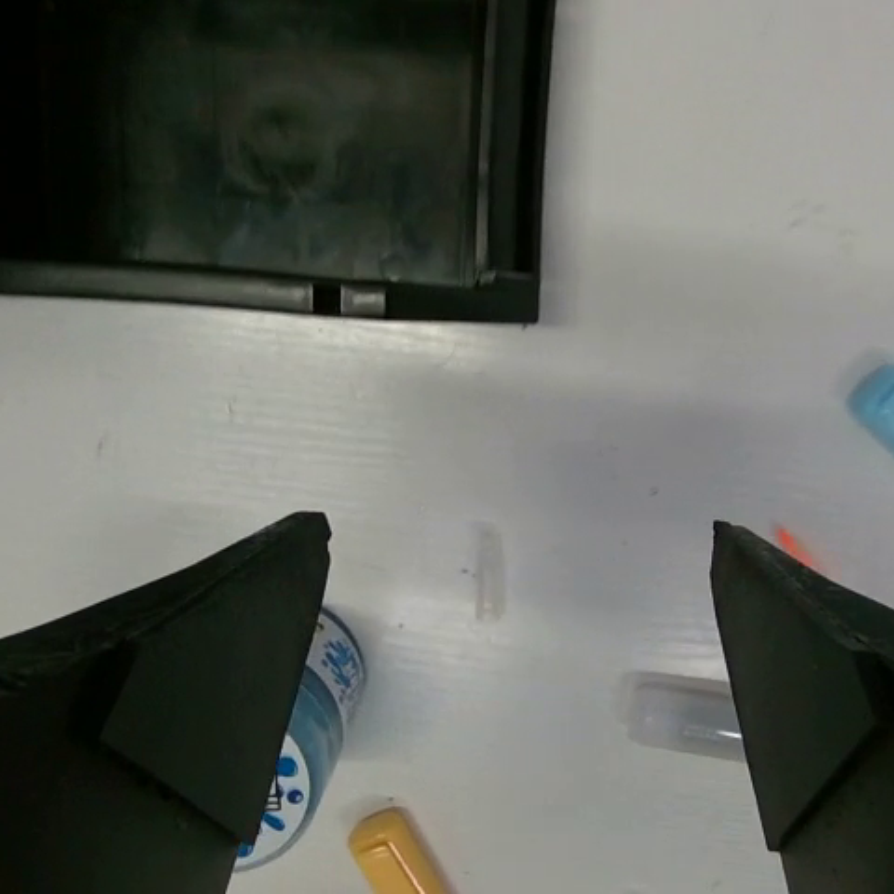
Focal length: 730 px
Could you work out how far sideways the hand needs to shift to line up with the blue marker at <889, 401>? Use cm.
About 13 centimeters to the right.
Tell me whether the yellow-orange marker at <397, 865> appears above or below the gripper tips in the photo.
In the photo, the yellow-orange marker at <397, 865> is below the gripper tips.
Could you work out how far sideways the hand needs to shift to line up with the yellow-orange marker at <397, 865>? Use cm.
About 5 centimeters to the left.
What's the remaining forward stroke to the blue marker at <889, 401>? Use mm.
Estimated 100 millimeters.
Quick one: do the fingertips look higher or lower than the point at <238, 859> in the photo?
The fingertips are higher in the photo.
